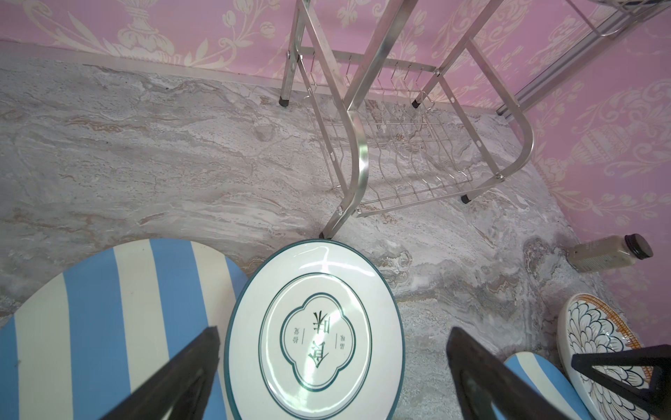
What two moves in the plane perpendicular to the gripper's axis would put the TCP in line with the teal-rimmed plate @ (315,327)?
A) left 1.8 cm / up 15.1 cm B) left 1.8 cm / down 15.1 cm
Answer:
B
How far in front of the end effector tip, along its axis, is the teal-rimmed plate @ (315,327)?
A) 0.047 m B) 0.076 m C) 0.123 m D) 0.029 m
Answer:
C
